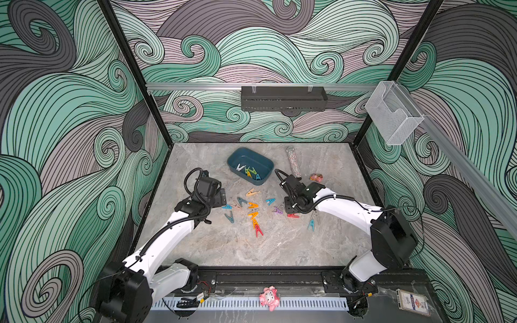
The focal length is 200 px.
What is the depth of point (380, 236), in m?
0.432
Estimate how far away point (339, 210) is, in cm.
53.6
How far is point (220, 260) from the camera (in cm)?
80.5
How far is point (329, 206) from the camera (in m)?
0.560
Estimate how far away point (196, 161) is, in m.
1.144
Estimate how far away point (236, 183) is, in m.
1.046
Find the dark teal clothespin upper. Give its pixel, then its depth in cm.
(240, 200), 96.8 cm
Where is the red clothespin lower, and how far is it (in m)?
(258, 229), 0.879 m
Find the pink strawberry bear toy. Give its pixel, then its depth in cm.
(318, 177), 102.5 cm
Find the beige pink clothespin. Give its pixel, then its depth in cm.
(237, 206), 94.7 cm
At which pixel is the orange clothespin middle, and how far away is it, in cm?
(253, 215), 92.4 cm
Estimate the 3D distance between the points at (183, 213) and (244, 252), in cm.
39.3
